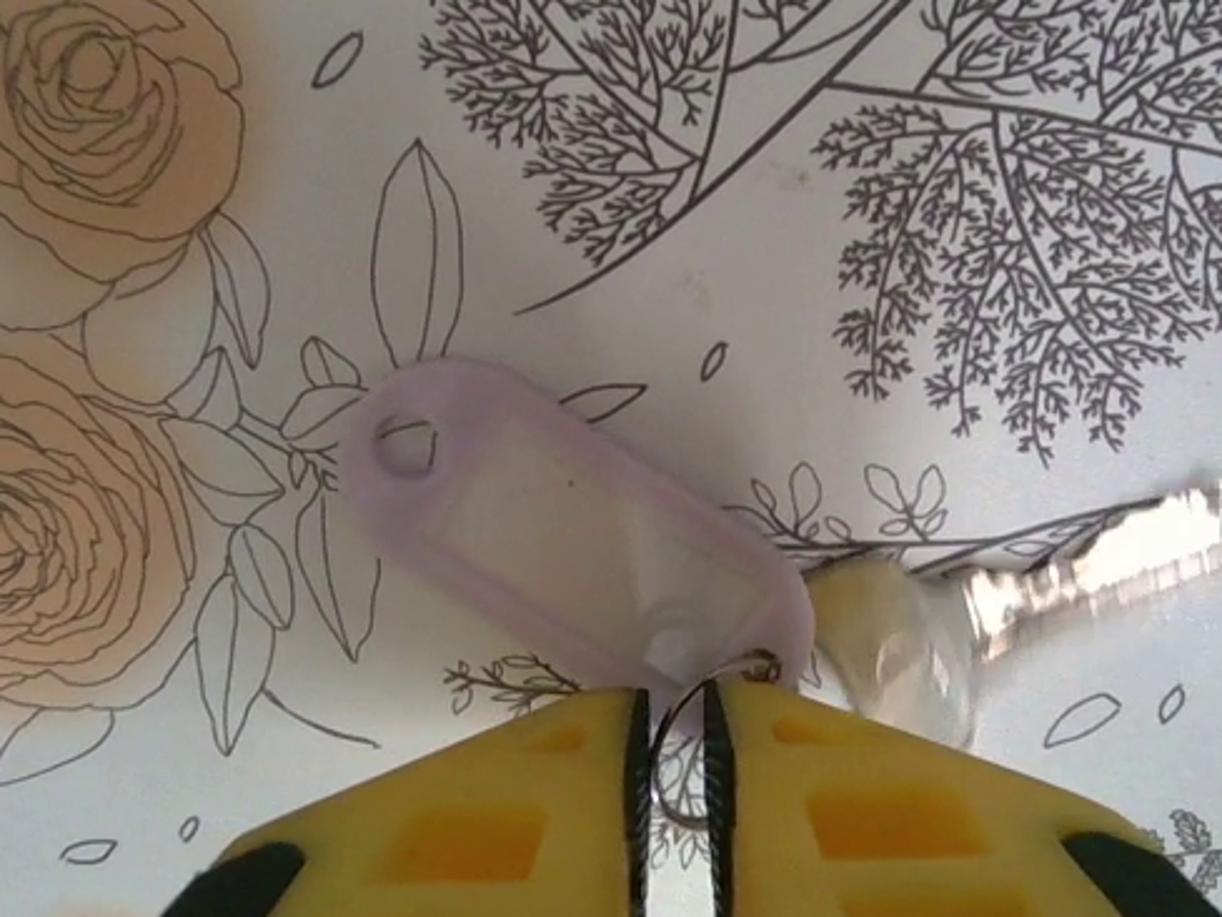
If the arm reached for the image centre instead of the silvery flat key at pixel (1110, 554), which way would it be off from the silvery flat key at pixel (1110, 554), right or left?
left
With the camera turned upside down around its lens axis, which side of the pale lilac key tag at pixel (572, 522) would the silvery flat key at pixel (1110, 554) be on, left or right?
left
